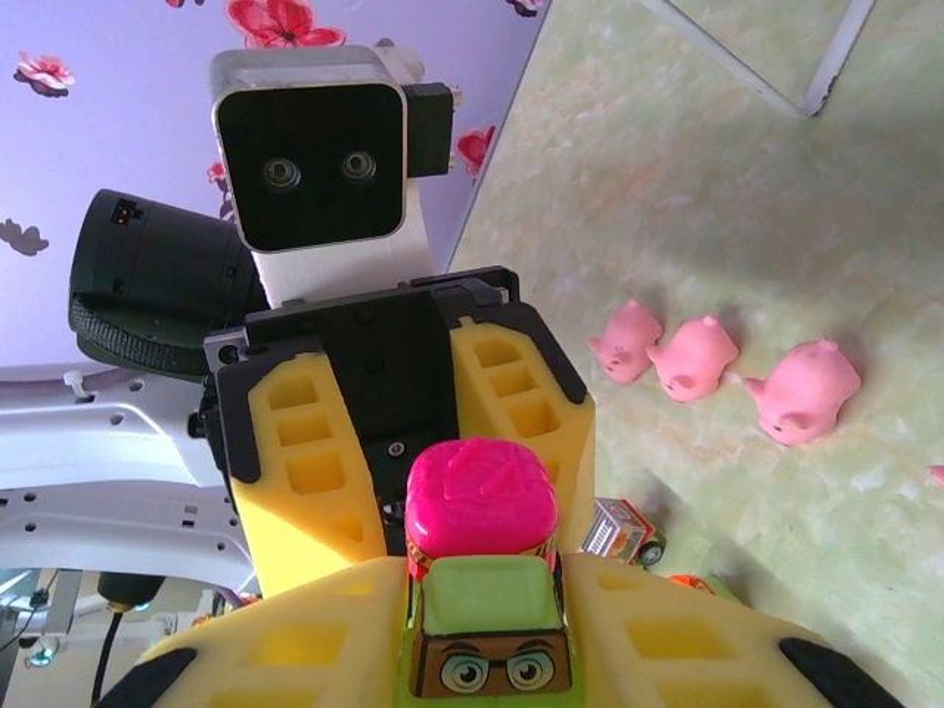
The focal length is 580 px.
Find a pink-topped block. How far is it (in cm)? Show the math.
Pixel: (480, 494)
Edges: (405, 512), (555, 500)
Size in the image = √((555 − 405)² + (512 − 500)²) = 150 px
Physical size ≈ 2.4 cm
Depth = focal length × physical size ÷ size in the image = 580 × 2.4 ÷ 150 = 9.3 cm
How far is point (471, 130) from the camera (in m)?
0.700
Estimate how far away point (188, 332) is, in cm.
22.2
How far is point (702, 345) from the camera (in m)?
0.284
